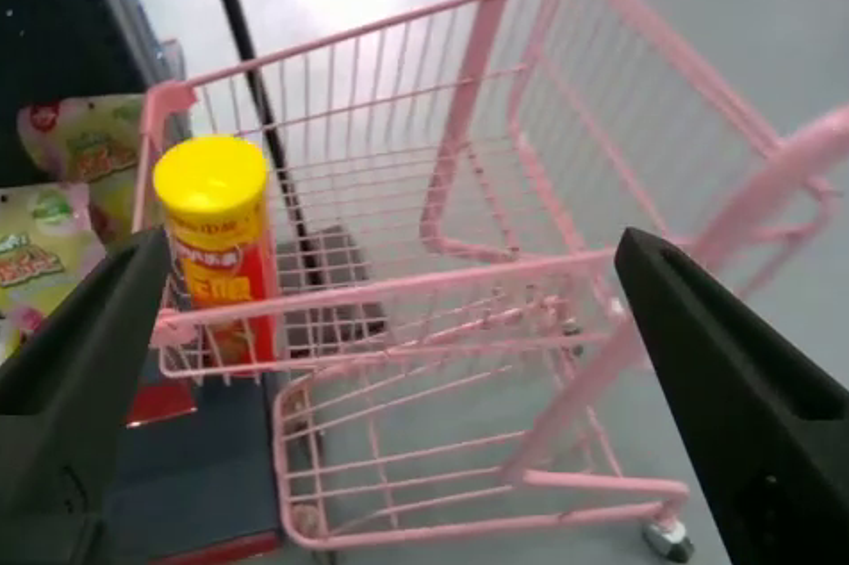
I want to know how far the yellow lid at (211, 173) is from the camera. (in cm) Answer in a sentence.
Along the camera's viewing axis, the yellow lid at (211, 173) is 37.4 centimetres out.
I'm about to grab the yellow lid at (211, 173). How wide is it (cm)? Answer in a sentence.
The yellow lid at (211, 173) is roughly 7.0 centimetres across.
